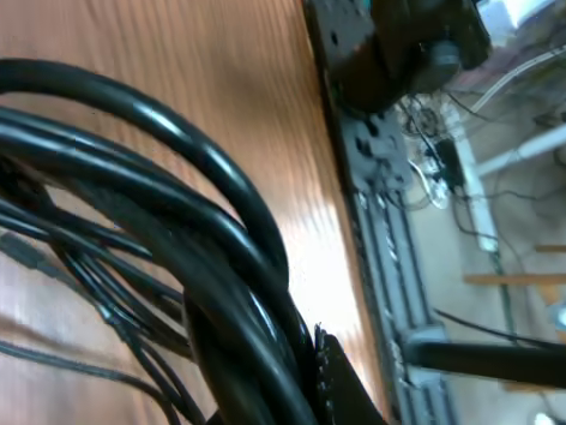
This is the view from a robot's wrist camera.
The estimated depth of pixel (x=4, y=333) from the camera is 25.2 centimeters.
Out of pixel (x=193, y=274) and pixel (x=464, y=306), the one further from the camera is pixel (x=464, y=306).
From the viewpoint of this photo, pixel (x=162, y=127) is 8.0 centimeters away.
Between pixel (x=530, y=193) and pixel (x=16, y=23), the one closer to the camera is pixel (x=16, y=23).
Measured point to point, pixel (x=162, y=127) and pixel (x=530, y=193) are 191.9 centimeters apart.
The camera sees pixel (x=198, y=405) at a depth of 28.3 centimeters.
